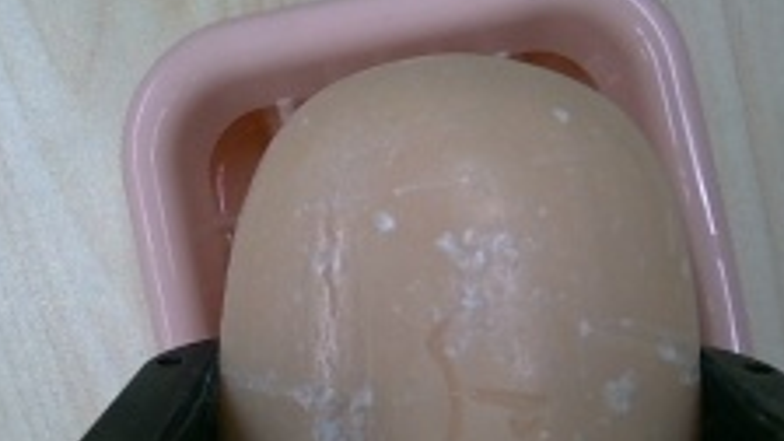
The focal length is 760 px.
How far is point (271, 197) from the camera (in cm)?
7.6
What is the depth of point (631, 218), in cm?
7.3
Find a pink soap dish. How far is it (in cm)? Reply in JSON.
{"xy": [554, 12], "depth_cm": 11.1}
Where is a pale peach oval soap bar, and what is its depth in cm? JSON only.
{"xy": [456, 428], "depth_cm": 6.9}
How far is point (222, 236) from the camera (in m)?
0.114
